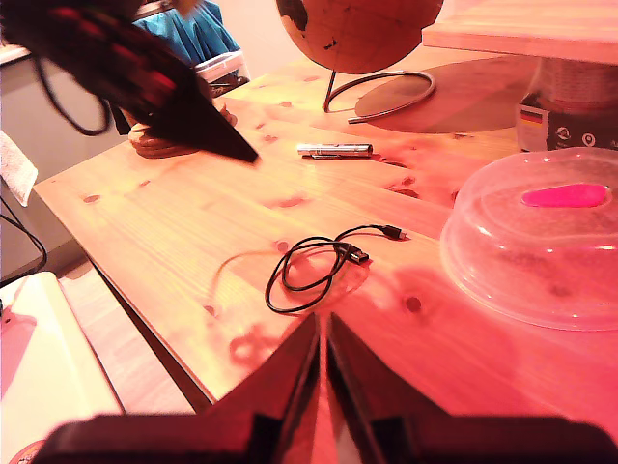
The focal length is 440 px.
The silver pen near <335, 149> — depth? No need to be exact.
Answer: About 61 centimetres from the camera.
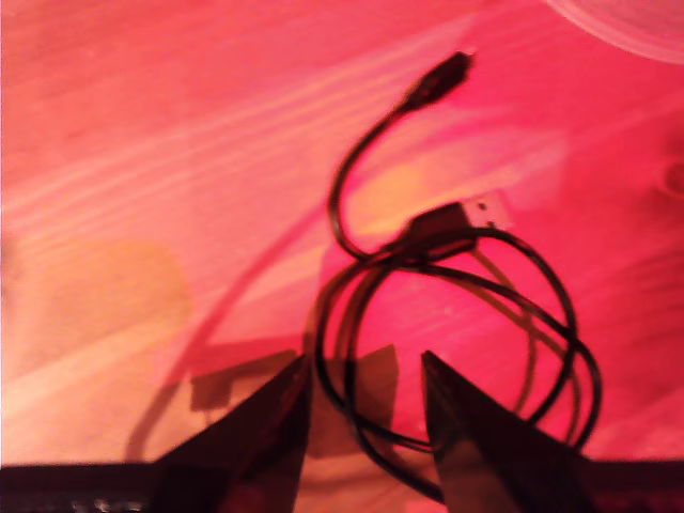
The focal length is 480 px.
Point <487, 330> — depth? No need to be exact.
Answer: About 17 centimetres from the camera.
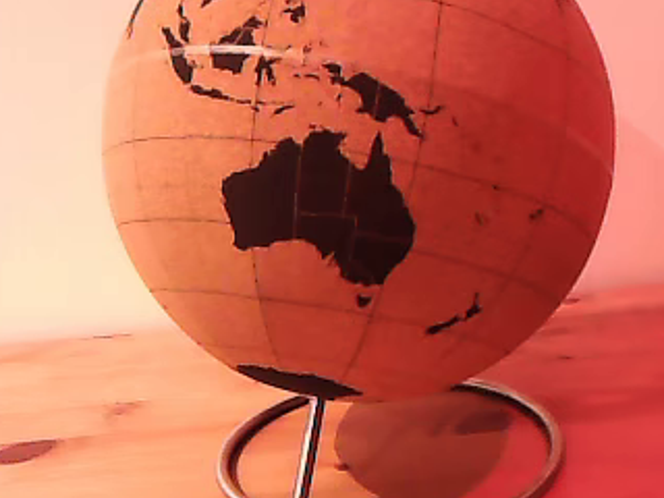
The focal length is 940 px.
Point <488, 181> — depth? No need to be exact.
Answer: About 38 centimetres from the camera.
